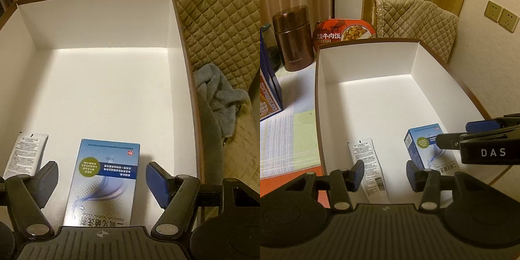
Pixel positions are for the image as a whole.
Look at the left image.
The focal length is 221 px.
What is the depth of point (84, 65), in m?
0.356
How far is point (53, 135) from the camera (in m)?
0.292
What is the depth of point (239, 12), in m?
0.443
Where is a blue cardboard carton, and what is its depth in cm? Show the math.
Position in the image: (104, 180)
Endpoints: (71, 180), (135, 189)
Apparent size = √((135 − 71)² + (189 − 180)²) = 65 px
Real size ≈ 6.4 cm
Distance = focal length × real size / apparent size = 221 × 6.4 / 65 = 21.8 cm
